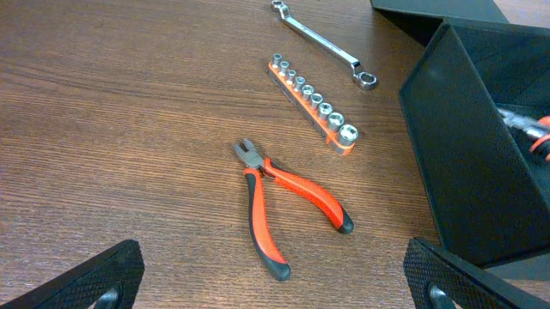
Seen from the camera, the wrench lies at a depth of 29 cm.
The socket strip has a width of 2 cm.
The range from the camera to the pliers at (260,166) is 22 cm.
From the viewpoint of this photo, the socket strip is 23 cm away.
